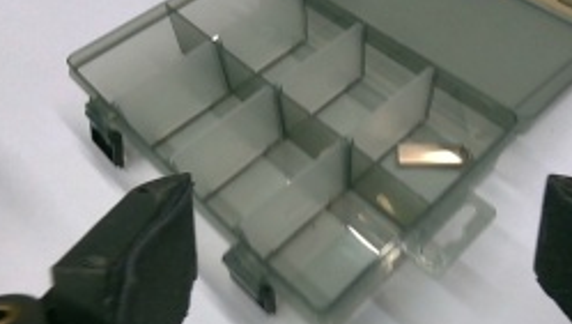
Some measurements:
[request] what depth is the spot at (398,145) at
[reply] 10.4 inches
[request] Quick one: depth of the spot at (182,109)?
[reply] 11.2 inches
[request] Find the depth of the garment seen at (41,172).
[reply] not in view
